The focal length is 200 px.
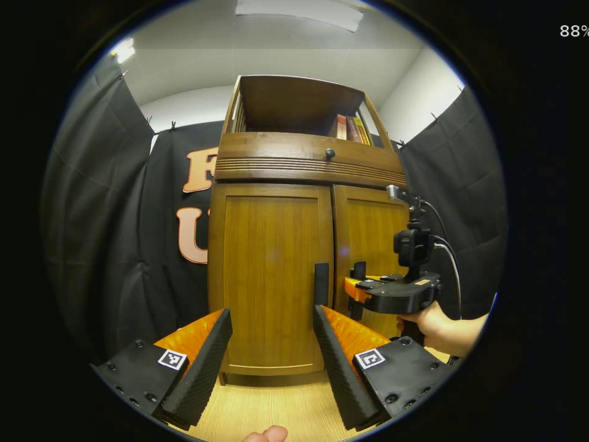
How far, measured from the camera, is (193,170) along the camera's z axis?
38.94 inches

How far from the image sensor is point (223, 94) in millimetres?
1620

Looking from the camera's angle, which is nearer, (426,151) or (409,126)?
(426,151)

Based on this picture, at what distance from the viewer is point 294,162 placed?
16.68 inches

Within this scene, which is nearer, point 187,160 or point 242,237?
point 242,237

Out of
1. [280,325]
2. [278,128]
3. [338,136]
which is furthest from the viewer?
[278,128]

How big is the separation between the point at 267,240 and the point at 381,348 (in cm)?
33.8

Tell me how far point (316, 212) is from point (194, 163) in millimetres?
938

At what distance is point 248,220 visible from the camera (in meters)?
0.40

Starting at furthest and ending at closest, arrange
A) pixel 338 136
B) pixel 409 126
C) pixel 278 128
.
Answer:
1. pixel 409 126
2. pixel 278 128
3. pixel 338 136

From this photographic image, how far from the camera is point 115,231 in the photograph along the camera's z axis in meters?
0.78

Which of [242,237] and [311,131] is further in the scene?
[311,131]

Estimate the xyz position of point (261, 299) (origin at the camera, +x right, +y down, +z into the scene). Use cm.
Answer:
(-6.4, 18.2, 36.6)

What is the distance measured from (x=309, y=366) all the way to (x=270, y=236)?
368mm

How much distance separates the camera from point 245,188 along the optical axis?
409 mm

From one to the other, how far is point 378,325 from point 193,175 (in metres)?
1.15

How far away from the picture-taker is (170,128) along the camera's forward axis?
1085 millimetres

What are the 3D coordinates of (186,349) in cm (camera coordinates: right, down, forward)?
(-5.6, 8.0, 7.2)

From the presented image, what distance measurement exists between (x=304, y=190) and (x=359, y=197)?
0.14m

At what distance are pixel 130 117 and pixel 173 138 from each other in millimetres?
393

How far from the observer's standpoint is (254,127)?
86.6 cm

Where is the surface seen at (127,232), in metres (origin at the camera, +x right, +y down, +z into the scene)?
(-0.971, 0.072, 0.835)

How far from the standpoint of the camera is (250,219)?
398 mm
